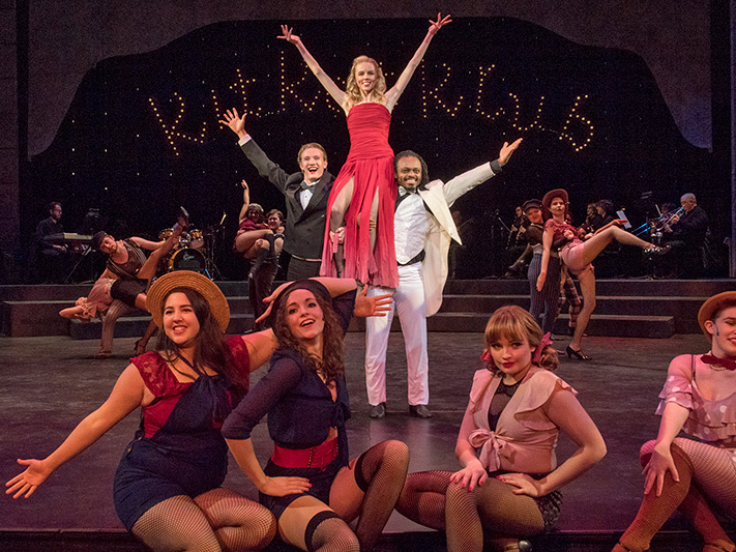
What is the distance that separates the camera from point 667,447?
196 centimetres

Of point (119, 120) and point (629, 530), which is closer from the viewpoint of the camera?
point (629, 530)

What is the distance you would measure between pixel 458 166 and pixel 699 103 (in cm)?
386

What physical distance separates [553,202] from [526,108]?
18.6ft

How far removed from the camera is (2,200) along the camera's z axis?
10.2 m

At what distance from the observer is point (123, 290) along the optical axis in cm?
572

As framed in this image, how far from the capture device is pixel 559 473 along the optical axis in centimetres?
198

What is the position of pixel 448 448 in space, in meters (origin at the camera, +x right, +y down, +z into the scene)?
(0.36, 0.78, 3.01)

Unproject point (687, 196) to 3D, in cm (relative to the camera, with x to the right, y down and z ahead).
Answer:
(435, -108, 902)

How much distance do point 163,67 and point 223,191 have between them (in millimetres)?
2217

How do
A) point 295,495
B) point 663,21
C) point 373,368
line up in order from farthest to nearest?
point 663,21 → point 373,368 → point 295,495

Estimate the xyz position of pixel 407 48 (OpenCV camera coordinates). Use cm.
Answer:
(64, -368, 1082)

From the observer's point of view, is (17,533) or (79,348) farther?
(79,348)

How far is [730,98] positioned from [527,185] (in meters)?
3.30

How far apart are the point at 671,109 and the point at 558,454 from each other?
9.11 meters

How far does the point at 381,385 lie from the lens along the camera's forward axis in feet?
12.0

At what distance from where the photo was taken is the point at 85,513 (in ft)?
7.41

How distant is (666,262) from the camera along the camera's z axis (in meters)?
9.25

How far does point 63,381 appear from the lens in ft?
15.9

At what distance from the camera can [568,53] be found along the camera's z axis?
1065cm

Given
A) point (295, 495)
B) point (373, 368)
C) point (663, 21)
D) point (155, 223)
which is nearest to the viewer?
point (295, 495)

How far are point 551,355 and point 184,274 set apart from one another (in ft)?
3.87

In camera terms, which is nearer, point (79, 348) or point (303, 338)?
point (303, 338)
